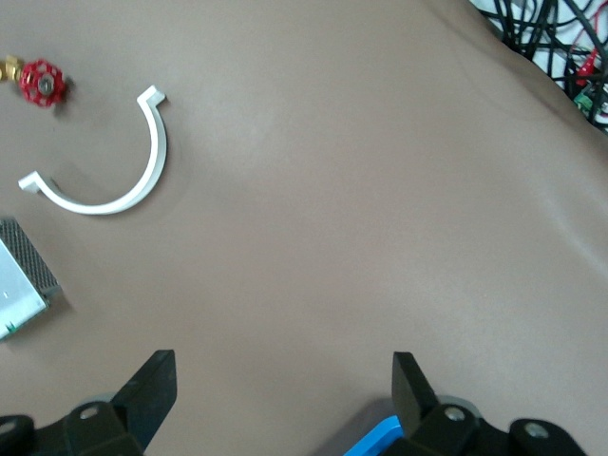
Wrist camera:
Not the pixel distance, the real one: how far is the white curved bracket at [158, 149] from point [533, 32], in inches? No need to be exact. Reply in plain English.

Straight line: 18 inches.

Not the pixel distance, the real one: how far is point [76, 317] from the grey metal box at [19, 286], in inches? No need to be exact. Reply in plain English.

Straight line: 3 inches.

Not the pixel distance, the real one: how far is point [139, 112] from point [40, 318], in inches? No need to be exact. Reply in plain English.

Straight line: 11 inches.

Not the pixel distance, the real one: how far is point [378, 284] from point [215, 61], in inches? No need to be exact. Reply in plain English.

Straight line: 13 inches.

